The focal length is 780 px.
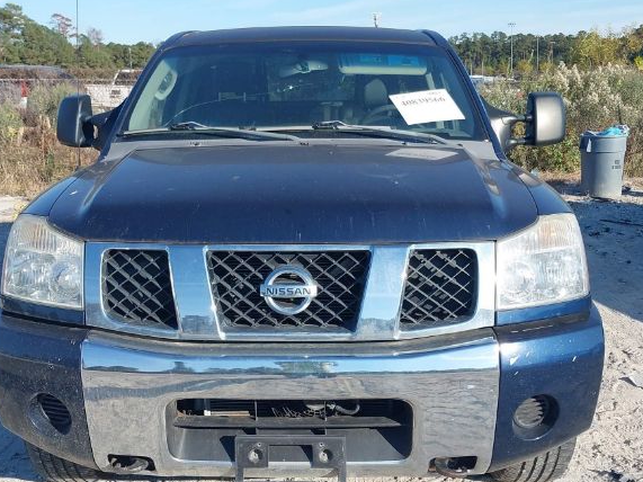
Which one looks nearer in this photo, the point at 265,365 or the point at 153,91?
the point at 265,365

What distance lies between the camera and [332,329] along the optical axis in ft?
8.24

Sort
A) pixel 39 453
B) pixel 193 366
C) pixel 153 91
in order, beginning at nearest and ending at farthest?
pixel 193 366
pixel 39 453
pixel 153 91

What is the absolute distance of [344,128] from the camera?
3646 millimetres

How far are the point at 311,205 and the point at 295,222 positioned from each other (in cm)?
11

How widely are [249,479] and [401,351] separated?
2.09 feet

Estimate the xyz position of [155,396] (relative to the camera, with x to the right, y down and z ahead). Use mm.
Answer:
(-519, 489, 2445)

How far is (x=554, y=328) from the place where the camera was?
8.59ft

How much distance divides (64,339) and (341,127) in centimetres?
170

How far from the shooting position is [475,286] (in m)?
2.55

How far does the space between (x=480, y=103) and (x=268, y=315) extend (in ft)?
6.37

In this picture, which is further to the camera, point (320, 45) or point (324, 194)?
point (320, 45)

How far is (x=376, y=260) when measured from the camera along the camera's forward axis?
2.49 metres

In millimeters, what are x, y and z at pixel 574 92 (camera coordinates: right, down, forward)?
(4158, -2434, 12952)

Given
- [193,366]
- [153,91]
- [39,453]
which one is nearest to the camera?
[193,366]

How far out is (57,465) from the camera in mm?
2935

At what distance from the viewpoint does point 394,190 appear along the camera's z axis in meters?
2.75

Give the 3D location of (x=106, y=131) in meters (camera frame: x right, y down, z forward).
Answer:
(-1.12, -0.57, 4.05)

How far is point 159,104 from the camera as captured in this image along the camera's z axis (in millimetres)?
3959

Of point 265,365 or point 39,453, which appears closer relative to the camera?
point 265,365

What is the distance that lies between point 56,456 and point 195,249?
1004mm

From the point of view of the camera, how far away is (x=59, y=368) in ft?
8.17

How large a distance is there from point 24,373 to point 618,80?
1278 centimetres
